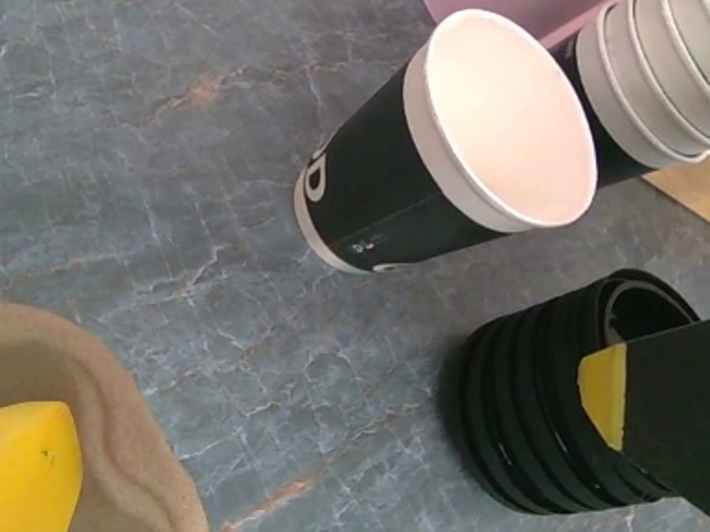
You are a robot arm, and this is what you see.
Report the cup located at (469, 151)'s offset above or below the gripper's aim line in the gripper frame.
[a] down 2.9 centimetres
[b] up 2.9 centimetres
a
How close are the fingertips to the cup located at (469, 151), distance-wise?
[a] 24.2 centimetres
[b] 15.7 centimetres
b
